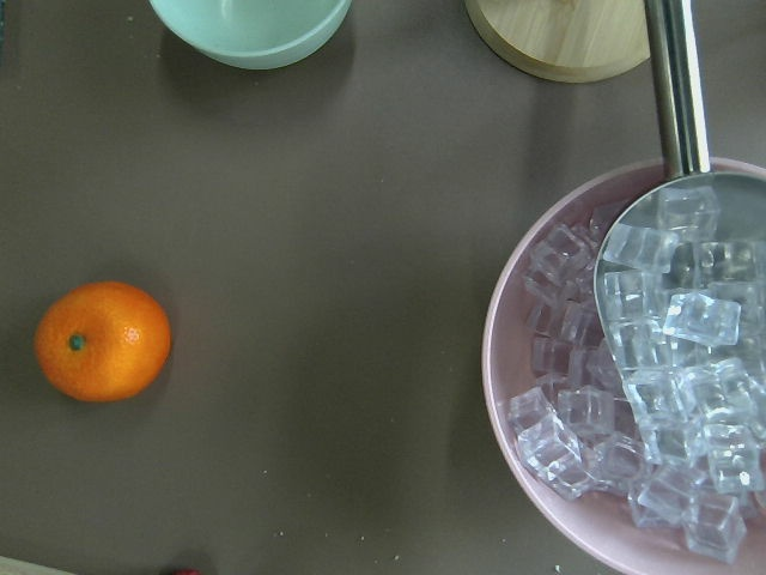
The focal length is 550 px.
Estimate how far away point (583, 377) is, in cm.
30.5
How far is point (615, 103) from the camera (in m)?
0.371
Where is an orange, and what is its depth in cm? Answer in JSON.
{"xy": [103, 342], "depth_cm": 31.7}
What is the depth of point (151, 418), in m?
0.364
